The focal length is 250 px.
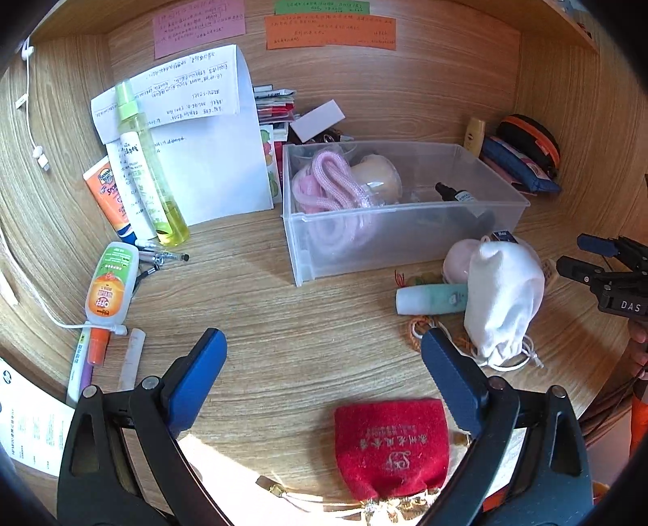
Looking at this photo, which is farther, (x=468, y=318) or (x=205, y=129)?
(x=205, y=129)

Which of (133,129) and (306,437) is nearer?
(306,437)

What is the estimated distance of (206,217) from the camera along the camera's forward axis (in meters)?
0.31

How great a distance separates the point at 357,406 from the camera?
0.475 ft

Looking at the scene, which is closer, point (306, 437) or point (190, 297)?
point (306, 437)

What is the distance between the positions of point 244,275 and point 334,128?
0.29 m

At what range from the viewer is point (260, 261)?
10.04 inches

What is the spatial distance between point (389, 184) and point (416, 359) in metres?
0.17

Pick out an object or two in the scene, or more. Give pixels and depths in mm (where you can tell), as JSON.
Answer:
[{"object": "clear plastic bin", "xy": [404, 242]}, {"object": "teal tube", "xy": [431, 299], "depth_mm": 185}, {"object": "white drawstring bag", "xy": [501, 295], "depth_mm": 130}, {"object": "red velvet pouch", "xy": [391, 445], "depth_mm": 115}]

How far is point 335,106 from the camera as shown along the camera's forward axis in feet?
0.97

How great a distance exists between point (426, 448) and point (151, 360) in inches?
9.00

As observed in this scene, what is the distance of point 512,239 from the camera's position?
209mm

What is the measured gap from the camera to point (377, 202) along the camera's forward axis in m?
0.21

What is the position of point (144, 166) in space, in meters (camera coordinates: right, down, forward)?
(-0.191, -0.101, 0.199)

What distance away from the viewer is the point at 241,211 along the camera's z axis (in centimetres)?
31.6

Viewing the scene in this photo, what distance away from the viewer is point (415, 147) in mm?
300

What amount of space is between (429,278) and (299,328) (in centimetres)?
13.3

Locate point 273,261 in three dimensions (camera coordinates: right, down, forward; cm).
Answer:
(-5.2, 0.0, 25.4)
